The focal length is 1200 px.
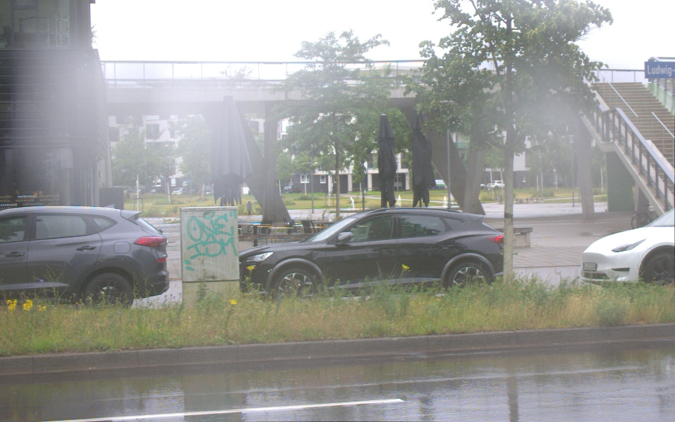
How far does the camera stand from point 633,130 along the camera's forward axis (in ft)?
151

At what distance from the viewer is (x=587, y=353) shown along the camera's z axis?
1304 cm

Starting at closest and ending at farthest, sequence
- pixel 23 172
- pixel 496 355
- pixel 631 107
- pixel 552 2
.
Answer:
pixel 496 355
pixel 552 2
pixel 23 172
pixel 631 107

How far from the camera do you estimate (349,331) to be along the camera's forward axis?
1283 cm

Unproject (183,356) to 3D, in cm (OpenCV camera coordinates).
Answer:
(-152, 148, 1202)

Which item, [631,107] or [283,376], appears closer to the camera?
[283,376]

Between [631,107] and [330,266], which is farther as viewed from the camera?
[631,107]

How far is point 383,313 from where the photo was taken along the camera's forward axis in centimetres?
1360

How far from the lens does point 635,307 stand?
13467 mm

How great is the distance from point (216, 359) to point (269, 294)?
3351 mm

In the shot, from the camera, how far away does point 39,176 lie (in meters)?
34.8

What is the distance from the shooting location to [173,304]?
1510 cm

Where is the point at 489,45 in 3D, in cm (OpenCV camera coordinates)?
(211, -218, 1640)

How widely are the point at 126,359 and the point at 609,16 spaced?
23.4 ft

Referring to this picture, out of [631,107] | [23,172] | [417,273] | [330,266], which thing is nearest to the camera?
[417,273]

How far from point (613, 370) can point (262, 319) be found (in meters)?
3.91

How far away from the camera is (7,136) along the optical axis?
2805 cm

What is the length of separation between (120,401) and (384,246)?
22.2ft

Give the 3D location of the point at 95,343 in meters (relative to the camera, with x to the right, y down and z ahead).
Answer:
(-2.42, 1.37, 12.16)

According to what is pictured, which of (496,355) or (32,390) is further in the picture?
(496,355)

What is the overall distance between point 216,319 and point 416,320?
2235 millimetres

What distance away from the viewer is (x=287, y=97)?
175 feet

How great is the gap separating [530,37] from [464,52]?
46.0 inches
